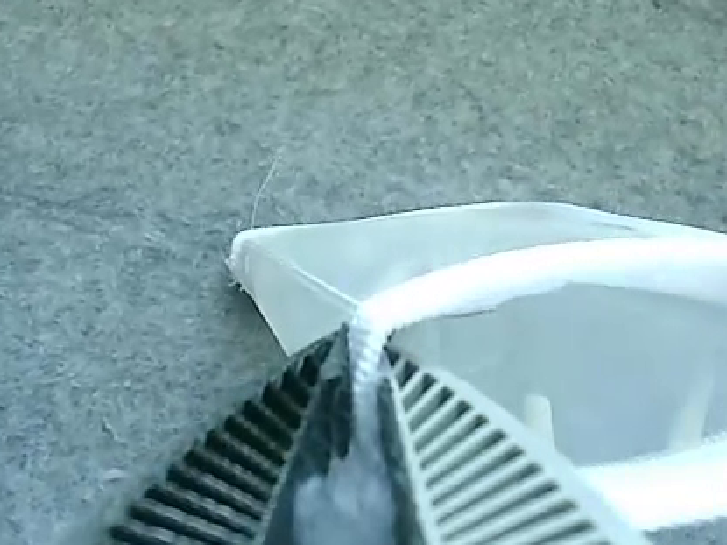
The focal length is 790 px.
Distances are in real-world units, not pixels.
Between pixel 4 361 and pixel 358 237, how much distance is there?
150 millimetres

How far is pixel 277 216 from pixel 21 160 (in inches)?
4.49

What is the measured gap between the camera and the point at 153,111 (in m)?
0.363

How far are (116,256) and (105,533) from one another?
10.42 inches

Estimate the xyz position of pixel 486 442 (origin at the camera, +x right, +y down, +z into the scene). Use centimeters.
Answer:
(1.5, 2.1, 9.9)

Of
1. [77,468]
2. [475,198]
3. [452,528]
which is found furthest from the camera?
[475,198]

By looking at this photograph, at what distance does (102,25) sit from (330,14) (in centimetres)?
10.9

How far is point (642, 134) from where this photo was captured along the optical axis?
1.252 ft

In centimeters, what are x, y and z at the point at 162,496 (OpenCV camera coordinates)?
(-2.3, 2.6, 9.3)

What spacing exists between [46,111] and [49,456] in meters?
0.153

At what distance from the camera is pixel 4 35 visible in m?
0.369

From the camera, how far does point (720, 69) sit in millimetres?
400

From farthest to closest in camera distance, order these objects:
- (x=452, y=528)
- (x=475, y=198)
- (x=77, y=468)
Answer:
(x=475, y=198), (x=77, y=468), (x=452, y=528)

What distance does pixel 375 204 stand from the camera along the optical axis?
355 millimetres

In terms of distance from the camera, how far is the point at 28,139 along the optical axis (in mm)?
353

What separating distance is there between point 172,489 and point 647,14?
1.287 feet

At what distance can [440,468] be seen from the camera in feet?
0.315

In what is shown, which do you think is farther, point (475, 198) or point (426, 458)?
point (475, 198)

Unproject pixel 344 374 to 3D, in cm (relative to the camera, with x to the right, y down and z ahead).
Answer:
(-0.3, 1.5, 12.0)

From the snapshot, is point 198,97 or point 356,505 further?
point 198,97

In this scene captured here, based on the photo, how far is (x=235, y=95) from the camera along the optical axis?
1.214ft

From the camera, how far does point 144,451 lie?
12.13 inches

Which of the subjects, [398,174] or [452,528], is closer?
[452,528]
